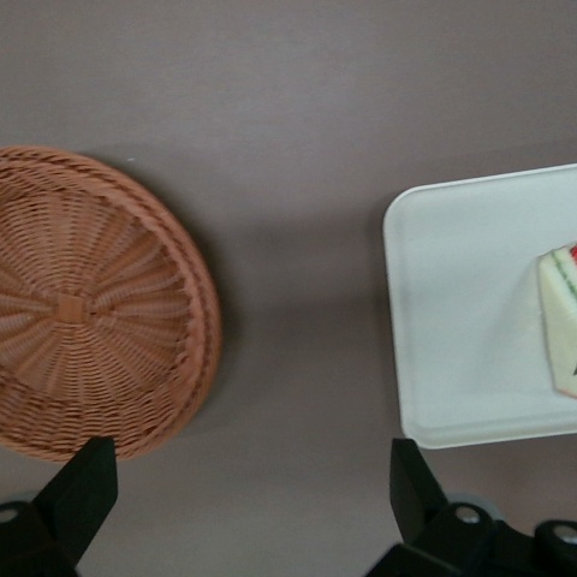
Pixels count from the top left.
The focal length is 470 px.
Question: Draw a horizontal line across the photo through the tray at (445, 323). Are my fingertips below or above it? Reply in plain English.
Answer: In the photo, the fingertips are below the tray at (445, 323).

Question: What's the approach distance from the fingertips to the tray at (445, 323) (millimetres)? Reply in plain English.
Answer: 280 millimetres along the approach axis.

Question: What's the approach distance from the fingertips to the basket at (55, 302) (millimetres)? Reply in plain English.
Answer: 280 millimetres along the approach axis.

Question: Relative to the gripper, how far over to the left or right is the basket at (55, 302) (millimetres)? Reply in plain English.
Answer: For the basket at (55, 302): 209 millimetres left.

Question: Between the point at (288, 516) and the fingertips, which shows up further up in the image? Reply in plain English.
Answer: In the image, the fingertips appear further up.

